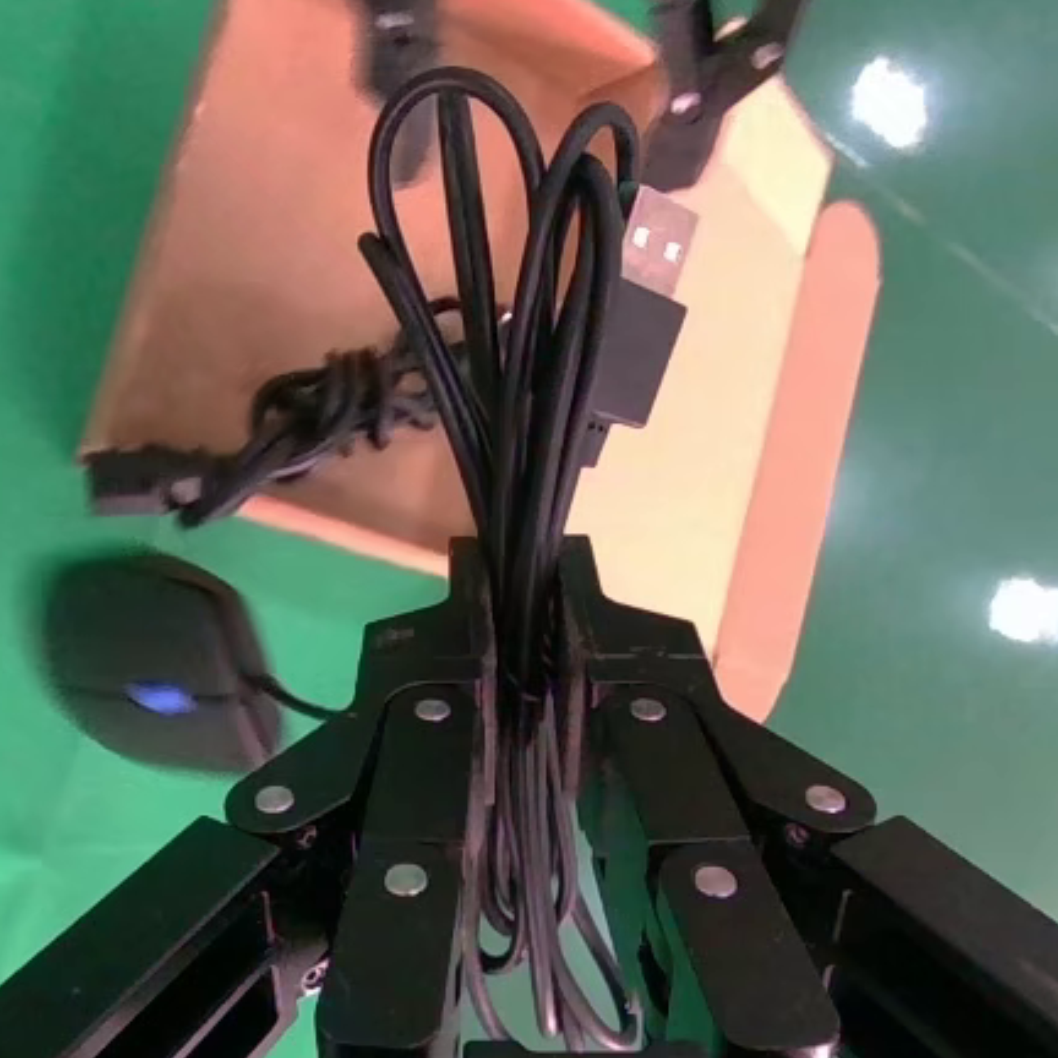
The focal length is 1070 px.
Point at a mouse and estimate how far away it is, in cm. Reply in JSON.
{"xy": [153, 655], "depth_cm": 36.6}
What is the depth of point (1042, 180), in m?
0.682
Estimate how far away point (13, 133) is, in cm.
36.3
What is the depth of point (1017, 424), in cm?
68.3
